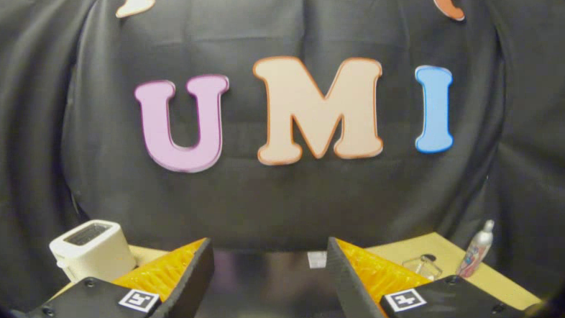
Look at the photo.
1. Less than 100 cm between the lens and the surface at column 448, row 86? Write 1 for yes and 0 for no.
1
2. How far are the surface at column 324, row 57 and the toaster oven at column 261, row 298 from each other? Answer in a sentence.
distance from the surface at column 324, row 57 to the toaster oven at column 261, row 298 is roughly 70.0 cm
3. The booth wall at column 272, row 196 or the toaster oven at column 261, row 298, which one's closer? Answer in a sentence.
Between the toaster oven at column 261, row 298 and the booth wall at column 272, row 196, the one closer to the camera is the toaster oven.
4. Let me know the depth of the surface at column 137, row 186. Answer in a sentence.
From where the picture was taken, the surface at column 137, row 186 is about 63.0 cm away.
5. If I'm looking through this camera, how far away is the surface at column 378, row 237? Answer in a sentence.
The depth of the surface at column 378, row 237 is 71.2 cm.
6. Could you check if the surface at column 236, row 261 is closer to the camera than 100 cm? Write 1 for yes and 0 for no.
1
7. Depth to the surface at column 412, row 129, please. Answer in a sentence.
The depth of the surface at column 412, row 129 is 65.4 cm.
8. distance from the surface at column 378, row 237 to the booth wall at column 272, row 196? Answer in a sentence.
Measured point to point, the surface at column 378, row 237 and the booth wall at column 272, row 196 are 40.1 cm apart.
